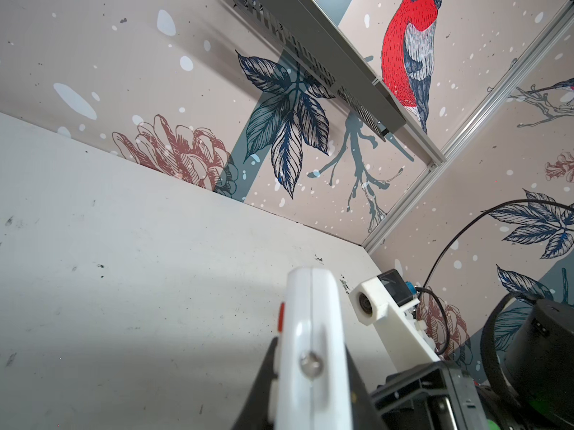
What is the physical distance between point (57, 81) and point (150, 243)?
0.31 meters

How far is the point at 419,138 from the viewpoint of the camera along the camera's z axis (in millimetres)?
704

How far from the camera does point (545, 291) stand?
1.795ft

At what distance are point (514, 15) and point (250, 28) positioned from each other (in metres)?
0.74

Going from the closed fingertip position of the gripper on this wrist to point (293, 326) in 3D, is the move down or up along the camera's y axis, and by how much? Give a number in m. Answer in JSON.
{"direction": "up", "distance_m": 0.021}

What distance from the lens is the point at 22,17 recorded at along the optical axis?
1.247 feet

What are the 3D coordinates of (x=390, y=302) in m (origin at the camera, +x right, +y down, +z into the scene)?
(0.090, 0.071, 0.205)

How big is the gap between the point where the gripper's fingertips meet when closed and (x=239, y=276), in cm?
34.7

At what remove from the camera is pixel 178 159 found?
1.849 feet

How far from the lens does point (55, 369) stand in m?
0.22

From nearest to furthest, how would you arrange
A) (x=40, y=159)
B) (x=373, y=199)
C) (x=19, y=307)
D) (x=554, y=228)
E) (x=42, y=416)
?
(x=42, y=416), (x=19, y=307), (x=40, y=159), (x=554, y=228), (x=373, y=199)

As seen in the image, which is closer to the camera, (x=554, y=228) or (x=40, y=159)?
(x=40, y=159)

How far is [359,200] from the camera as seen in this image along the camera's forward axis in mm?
844

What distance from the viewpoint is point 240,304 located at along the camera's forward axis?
15.02 inches

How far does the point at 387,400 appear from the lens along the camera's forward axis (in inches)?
5.39

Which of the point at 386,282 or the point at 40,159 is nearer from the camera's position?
the point at 386,282

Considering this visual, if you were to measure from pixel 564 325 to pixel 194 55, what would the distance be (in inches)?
23.50

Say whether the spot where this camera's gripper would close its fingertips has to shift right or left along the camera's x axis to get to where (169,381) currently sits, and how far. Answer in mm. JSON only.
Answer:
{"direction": "left", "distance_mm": 124}

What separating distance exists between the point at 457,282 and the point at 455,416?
28.66 inches

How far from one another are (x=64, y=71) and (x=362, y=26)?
1.882 feet

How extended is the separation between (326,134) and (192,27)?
369mm

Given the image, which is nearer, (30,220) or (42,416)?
(42,416)

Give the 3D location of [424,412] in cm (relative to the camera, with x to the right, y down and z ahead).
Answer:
(7.9, 10.6, 13.5)

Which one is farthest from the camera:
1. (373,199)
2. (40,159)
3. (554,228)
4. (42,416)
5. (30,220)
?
(373,199)

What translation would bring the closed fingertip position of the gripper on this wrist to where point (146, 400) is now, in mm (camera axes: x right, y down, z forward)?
(-135, 110, 142)

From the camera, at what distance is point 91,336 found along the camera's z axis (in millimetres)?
252

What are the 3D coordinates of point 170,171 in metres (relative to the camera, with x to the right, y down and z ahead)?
(-0.260, -0.094, 0.570)
